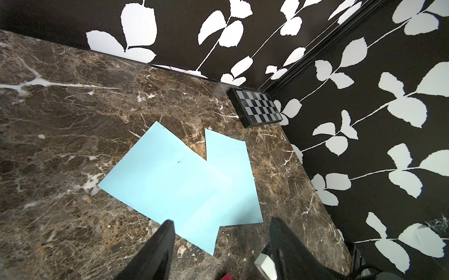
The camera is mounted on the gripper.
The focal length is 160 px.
Question: Moving forward 530 mm along where it's aimed, does the hand stay short of the blue sheet located at (226, 152)? Reply YES or NO.
Answer: NO

Question: Should the jaws be shifted right to match up with the blue sheet located at (226, 152)? Reply YES or NO.
Answer: YES

